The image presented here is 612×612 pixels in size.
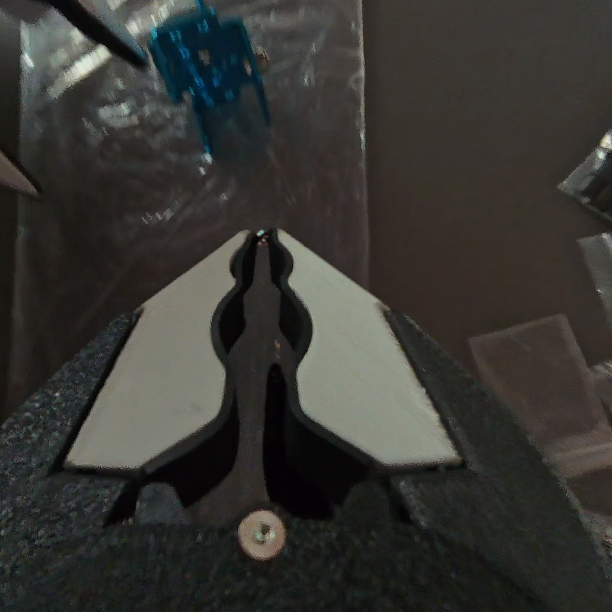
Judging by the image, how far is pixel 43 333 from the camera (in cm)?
19.1

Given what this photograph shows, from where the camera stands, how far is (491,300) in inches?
7.09

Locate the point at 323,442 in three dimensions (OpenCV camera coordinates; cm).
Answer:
(0.2, 2.2, 7.0)

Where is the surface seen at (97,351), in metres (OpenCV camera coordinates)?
(-0.044, 0.009, 0.081)

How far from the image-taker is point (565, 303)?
178mm

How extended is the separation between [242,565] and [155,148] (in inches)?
7.43

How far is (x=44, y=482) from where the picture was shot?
0.196ft

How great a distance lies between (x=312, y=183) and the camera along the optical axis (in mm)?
185

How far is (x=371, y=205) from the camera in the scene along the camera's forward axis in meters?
0.183

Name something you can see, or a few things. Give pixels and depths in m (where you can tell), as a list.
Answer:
- bracket (207,73): 0.149 m
- small shiny screw (261,236)

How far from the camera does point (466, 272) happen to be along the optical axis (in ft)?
0.593

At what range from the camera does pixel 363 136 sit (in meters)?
0.184

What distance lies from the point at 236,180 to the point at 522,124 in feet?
0.421

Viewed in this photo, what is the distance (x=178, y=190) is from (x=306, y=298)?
0.397ft

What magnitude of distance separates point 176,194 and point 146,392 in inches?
5.45
